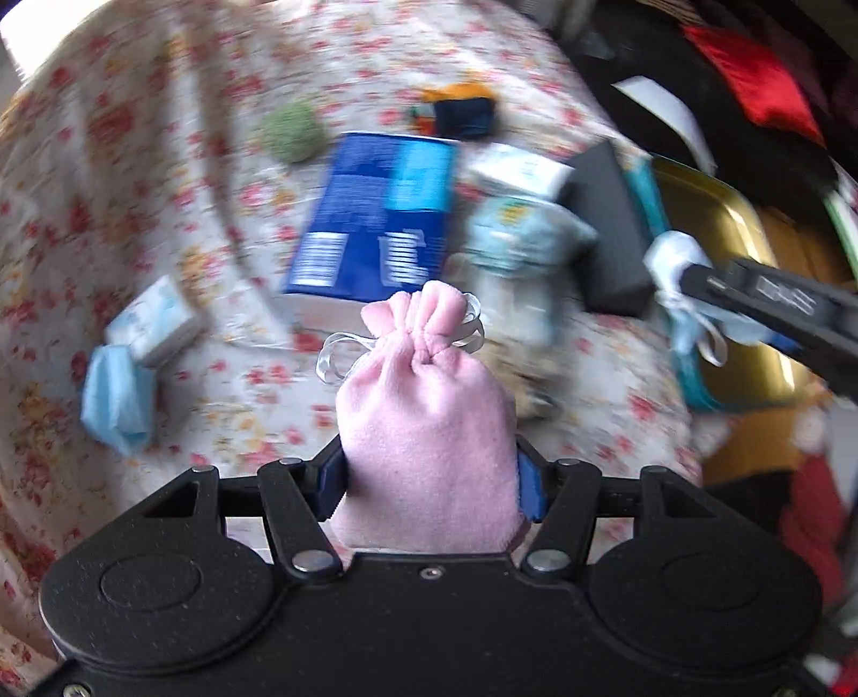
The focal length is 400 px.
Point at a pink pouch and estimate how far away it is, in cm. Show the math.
Location: (424, 417)
Edge pixels: (339, 428), (514, 411)
Apparent size = √((514 - 339)² + (428 - 411)²) = 176 px
True size ≈ 5.5 cm
Depth = focal length × true size / apparent size = 400 × 5.5 / 176 = 12.5 cm
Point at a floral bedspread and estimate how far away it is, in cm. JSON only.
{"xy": [138, 172], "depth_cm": 24.5}
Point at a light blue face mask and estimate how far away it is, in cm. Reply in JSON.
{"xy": [117, 405], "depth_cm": 18.2}
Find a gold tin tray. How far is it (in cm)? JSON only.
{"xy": [701, 206], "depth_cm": 38.5}
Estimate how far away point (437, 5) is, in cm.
42.4
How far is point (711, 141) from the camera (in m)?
0.770
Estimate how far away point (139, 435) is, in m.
0.198
